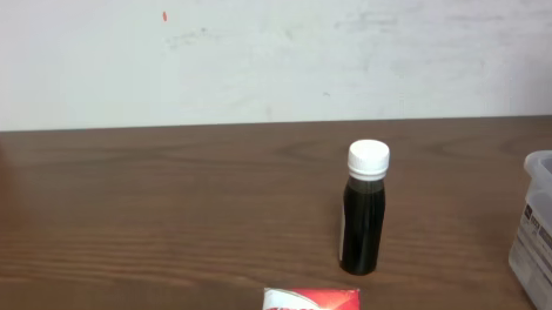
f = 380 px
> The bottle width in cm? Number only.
3.1
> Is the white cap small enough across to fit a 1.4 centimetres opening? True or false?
false
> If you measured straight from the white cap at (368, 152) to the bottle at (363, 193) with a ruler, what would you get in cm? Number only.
3.3
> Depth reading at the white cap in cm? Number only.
27.4
